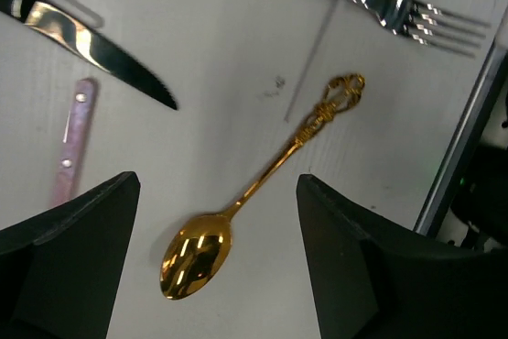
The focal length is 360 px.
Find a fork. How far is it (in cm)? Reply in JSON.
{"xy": [411, 18], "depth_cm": 23.0}
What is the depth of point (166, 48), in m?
0.228
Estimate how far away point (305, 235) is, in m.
0.135
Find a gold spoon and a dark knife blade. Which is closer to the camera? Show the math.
Gold spoon: pixel (198, 252), depth ≈ 25.4 cm
Dark knife blade: pixel (18, 3), depth ≈ 21.4 cm
Depths: 21.4 < 25.4
Answer: dark knife blade
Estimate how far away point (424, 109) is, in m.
0.251
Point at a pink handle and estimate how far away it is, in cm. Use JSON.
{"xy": [85, 87], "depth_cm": 23.3}
